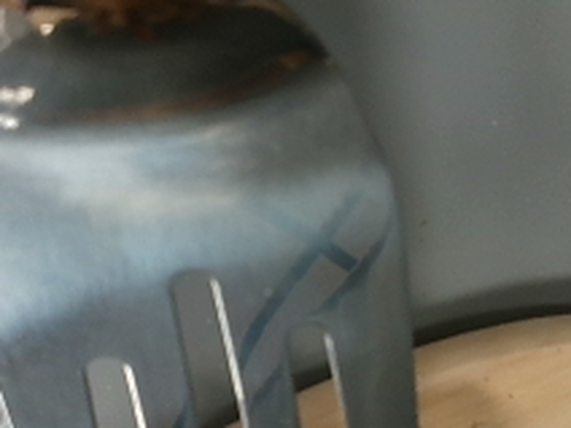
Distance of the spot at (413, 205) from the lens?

14.2 cm.

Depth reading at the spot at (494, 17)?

13.0 cm.

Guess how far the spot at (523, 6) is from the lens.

13.0 cm.

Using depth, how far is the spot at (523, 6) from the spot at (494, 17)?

0.5 cm.

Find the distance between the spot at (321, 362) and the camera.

15.0 cm.

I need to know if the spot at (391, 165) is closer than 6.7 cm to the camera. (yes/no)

No.

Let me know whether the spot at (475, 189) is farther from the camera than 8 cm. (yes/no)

Yes.

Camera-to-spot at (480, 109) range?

13.6 cm.

